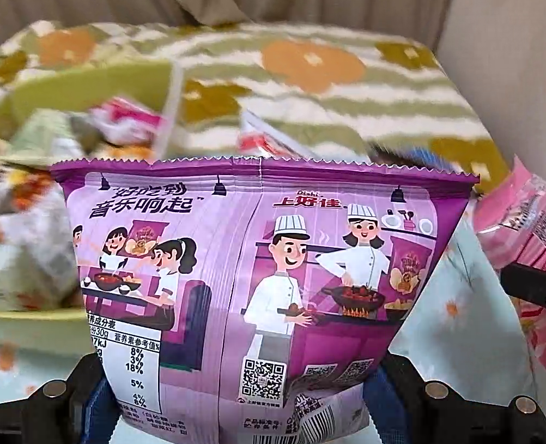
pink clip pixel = can't see any pink clip
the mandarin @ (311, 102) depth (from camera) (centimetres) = no mandarin in this image
the purple snack bag @ (258, 295) depth value (centimetres) = 6.7
depth to point (482, 149) (centimetres) = 69.5
